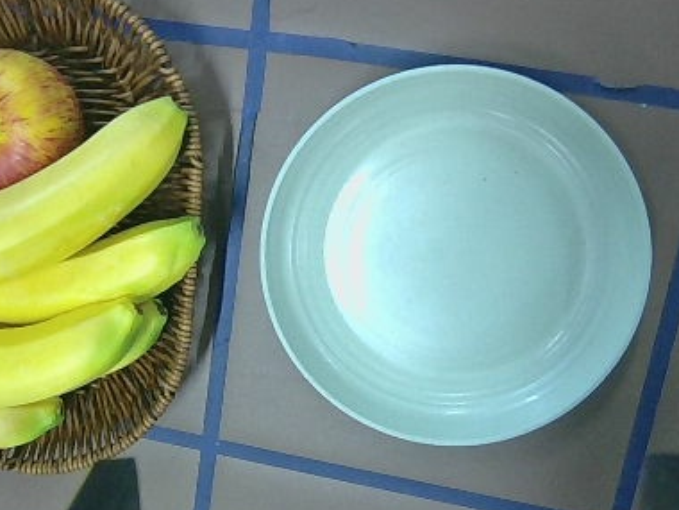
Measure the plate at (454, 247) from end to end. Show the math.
Physical size ≈ 19.6 cm
Opposite edges: (261, 255), (651, 255)
Apparent size = 651 − 261 = 390 px
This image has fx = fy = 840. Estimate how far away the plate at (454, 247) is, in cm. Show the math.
Depth = focal length × physical size ÷ apparent size = 840 × 19.6 ÷ 390 = 42.2 cm
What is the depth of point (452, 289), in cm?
44.5
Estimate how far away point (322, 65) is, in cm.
43.9
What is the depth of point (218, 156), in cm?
45.8
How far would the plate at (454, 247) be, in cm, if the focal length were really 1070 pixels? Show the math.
Depth = focal length × physical size ÷ apparent size = 1070 × 19.6 ÷ 390 = 53.8 cm
